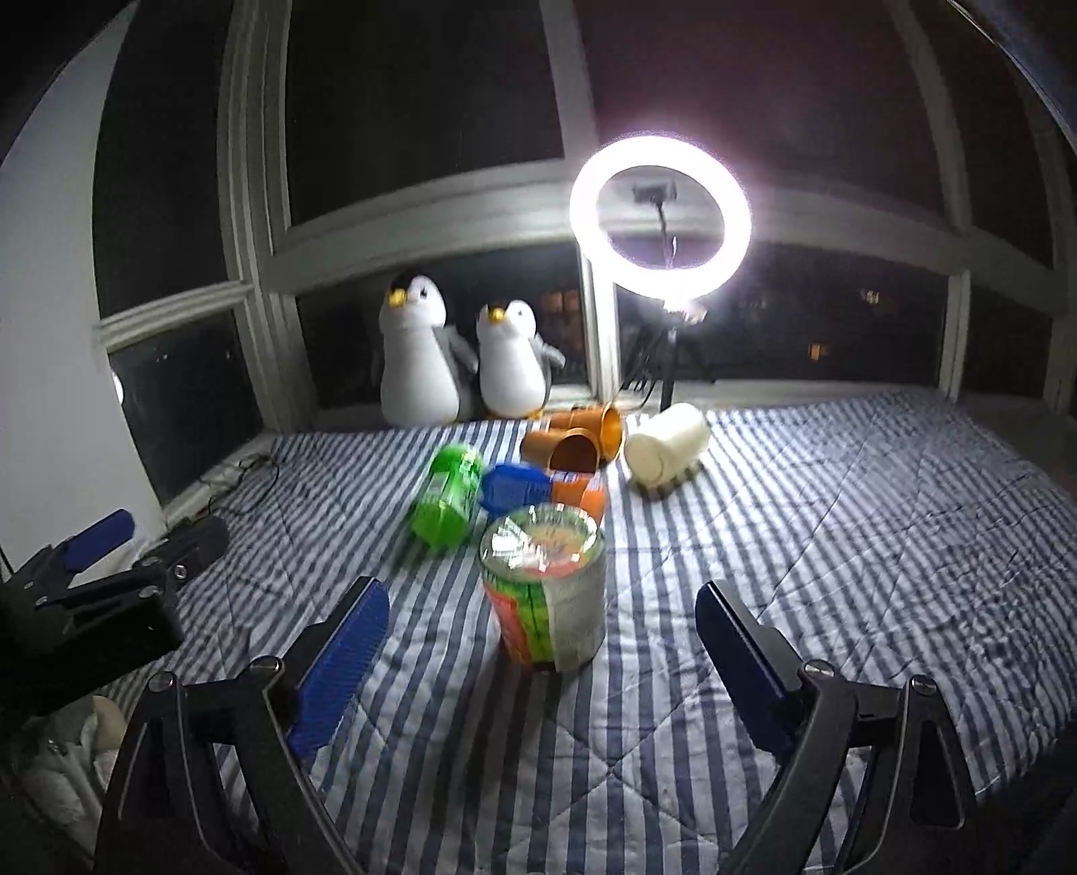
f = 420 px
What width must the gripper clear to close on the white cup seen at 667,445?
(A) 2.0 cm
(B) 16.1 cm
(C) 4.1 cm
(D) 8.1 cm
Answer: (D) 8.1 cm
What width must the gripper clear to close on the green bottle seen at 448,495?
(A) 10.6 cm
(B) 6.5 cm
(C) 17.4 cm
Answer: (B) 6.5 cm
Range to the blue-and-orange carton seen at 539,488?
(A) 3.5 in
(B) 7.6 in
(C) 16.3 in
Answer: (C) 16.3 in
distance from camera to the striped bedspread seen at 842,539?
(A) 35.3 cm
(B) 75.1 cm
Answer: (A) 35.3 cm
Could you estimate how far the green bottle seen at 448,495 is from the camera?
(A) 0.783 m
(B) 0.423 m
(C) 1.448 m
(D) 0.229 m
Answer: (B) 0.423 m
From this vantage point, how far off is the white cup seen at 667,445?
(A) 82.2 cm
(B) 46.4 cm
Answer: (B) 46.4 cm
